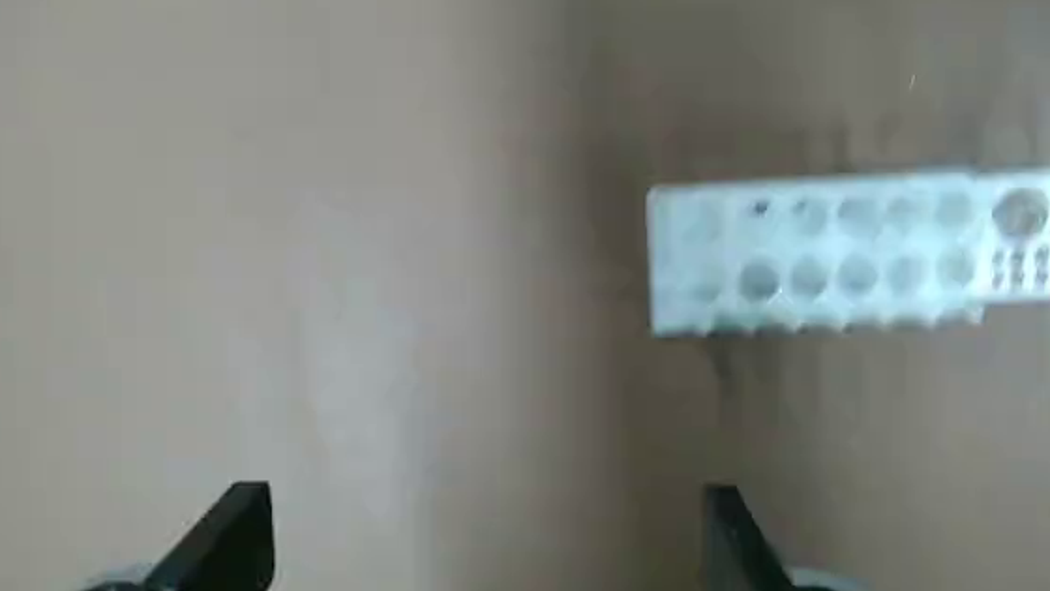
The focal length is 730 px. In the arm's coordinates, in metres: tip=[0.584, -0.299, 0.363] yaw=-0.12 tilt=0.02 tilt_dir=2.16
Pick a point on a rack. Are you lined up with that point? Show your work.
Rack: pixel (855, 259)
Where the gripper would land: (533, 272)
Gap right in the picture ≈ 0.185 m
Gap up in the picture ≈ 0.020 m
Picture right, in the arm's axes = (cos(yaw), sin(yaw)) = (cos(-0.12), sin(-0.12)) = (0.993, -0.120)
Picture up, in the arm's axes = (-sin(yaw), cos(yaw)) = (0.120, 0.993)
Move = gap right * picture right + gap up * picture up = 0.185 * (0.993, -0.120) + 0.020 * (0.120, 0.993) = (0.186, -0.002) m
New position = tip + move = (0.584, -0.299) + (0.186, -0.002) = (0.770, -0.301) m
Length of the move = sqrt(0.186^2 + (-0.002)^2) = 0.186 m
Lined up (within 0.02 m)? 0.186 >= 0.02, so no
